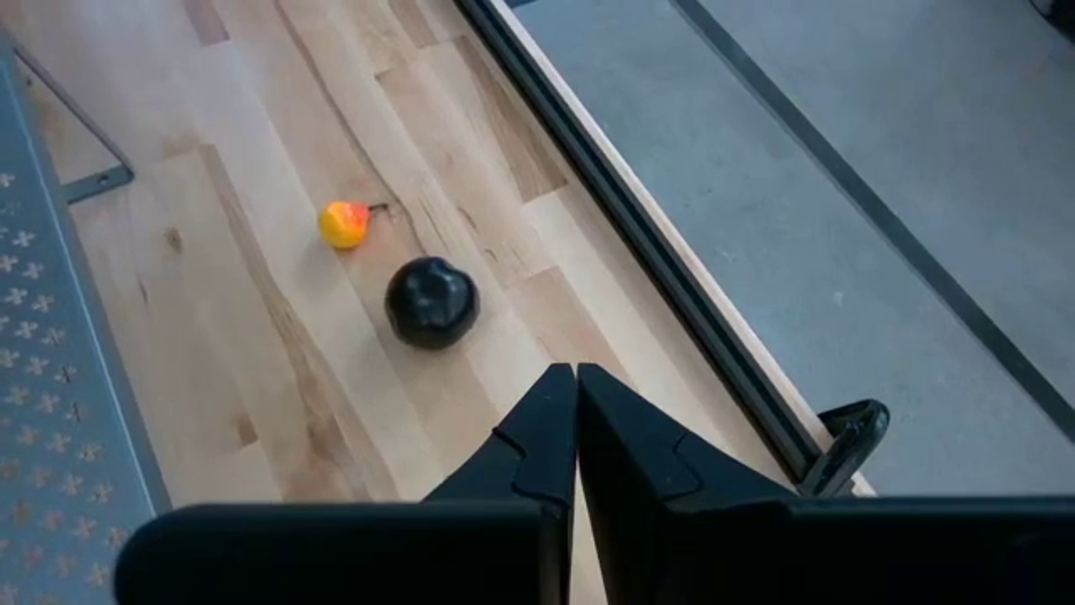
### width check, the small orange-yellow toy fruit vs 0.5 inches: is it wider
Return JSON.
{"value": true}

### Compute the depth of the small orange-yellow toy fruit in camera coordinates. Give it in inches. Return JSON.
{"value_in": 14.1}

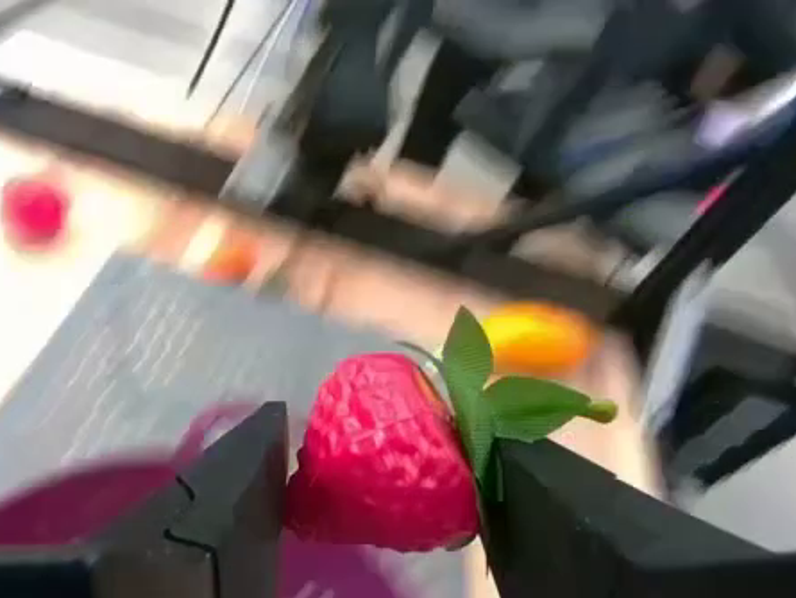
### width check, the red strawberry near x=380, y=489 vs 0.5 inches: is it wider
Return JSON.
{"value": true}

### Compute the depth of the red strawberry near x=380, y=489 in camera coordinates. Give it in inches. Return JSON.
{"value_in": 3.4}

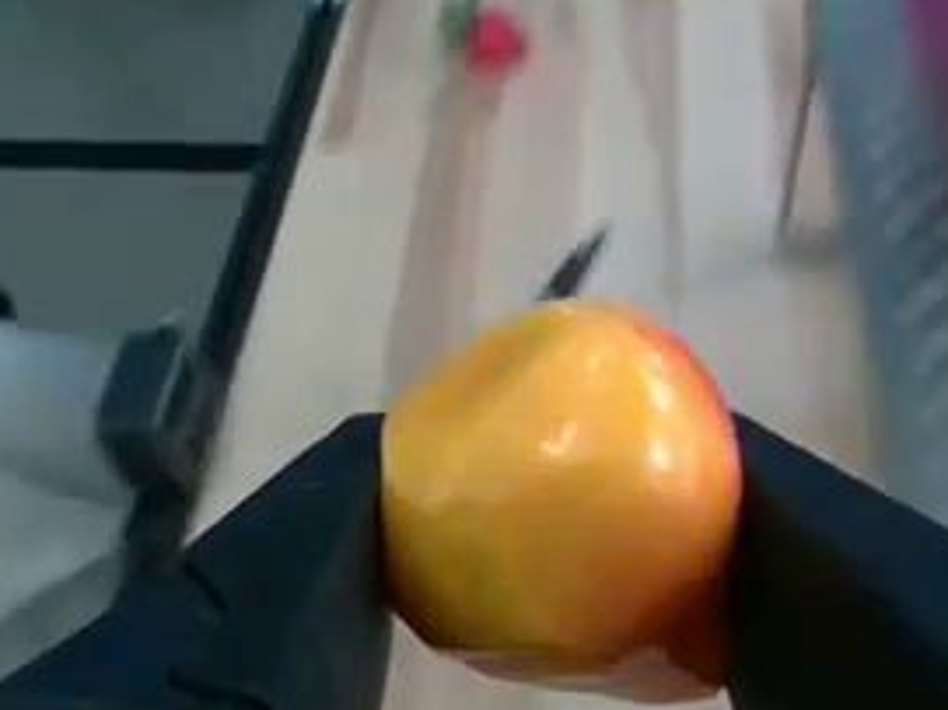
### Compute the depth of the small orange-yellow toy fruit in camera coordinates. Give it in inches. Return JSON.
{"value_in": 3.4}

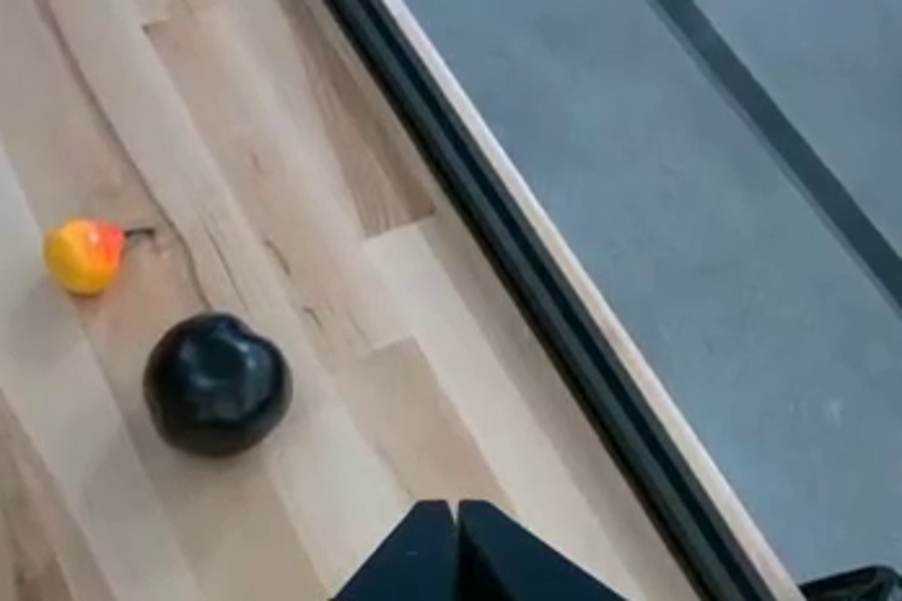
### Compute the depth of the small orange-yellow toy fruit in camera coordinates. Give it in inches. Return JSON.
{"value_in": 14.0}

